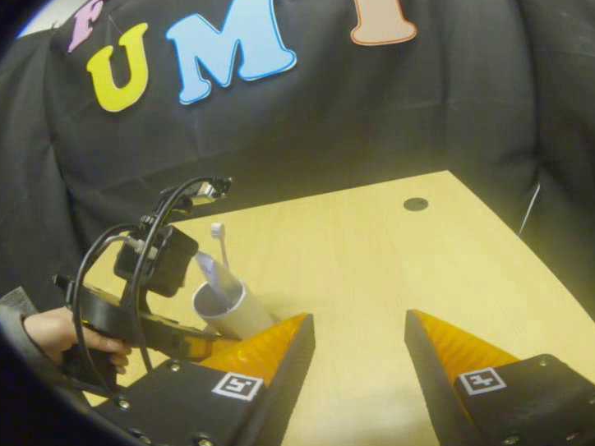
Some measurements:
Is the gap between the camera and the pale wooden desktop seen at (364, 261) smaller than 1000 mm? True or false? true
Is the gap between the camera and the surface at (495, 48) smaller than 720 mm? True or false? true
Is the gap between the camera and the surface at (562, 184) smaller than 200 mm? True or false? false
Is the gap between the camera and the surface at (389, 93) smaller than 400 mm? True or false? false
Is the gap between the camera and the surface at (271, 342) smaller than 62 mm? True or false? false
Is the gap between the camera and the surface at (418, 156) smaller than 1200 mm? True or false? true
